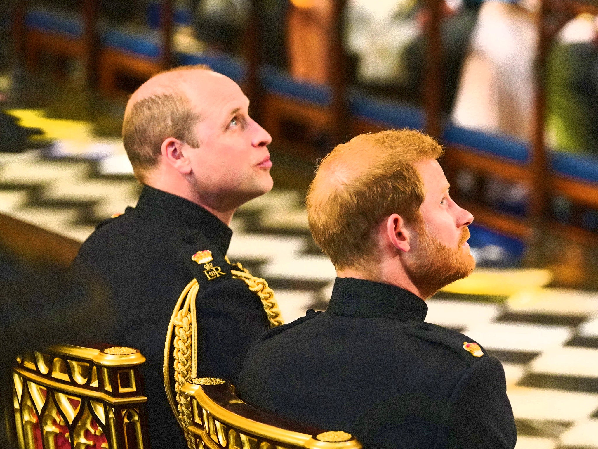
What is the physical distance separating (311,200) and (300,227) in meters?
7.63

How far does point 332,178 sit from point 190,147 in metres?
1.08

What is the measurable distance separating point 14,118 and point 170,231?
4.23 feet

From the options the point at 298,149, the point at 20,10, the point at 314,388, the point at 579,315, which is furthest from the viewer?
the point at 20,10

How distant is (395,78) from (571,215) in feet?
6.01

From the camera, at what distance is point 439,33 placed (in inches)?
413

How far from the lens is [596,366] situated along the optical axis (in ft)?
22.9

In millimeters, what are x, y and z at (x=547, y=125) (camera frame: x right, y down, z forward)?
(1167, -466, 9734)

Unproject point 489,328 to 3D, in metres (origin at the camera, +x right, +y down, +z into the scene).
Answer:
(0.71, 0.39, 7.70)

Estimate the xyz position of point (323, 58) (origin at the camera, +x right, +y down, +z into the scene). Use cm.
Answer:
(14, -94, 1172)

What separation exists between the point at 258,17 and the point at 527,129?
2839mm

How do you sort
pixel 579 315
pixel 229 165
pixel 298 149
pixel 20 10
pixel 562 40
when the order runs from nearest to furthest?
1. pixel 229 165
2. pixel 579 315
3. pixel 562 40
4. pixel 298 149
5. pixel 20 10

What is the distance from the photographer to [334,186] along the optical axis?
9.14 feet

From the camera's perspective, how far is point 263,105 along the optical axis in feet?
41.0

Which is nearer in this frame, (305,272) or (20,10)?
(305,272)

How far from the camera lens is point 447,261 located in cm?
286

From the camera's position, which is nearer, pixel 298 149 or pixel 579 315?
pixel 579 315

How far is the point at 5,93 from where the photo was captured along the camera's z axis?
7.96ft

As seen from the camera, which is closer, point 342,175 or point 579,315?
point 342,175

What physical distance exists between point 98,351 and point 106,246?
1.00 meters

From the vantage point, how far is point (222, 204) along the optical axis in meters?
3.87

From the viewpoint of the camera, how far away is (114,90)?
47.6ft

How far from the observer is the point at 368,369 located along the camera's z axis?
2.62 meters
